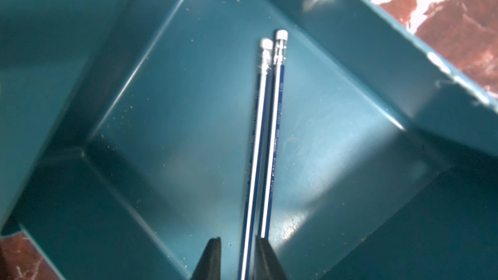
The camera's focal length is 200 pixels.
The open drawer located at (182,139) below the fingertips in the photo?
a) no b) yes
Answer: a)
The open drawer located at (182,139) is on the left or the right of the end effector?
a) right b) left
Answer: b)
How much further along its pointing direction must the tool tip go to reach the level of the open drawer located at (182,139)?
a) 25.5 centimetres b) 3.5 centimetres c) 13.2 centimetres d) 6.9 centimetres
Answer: d)
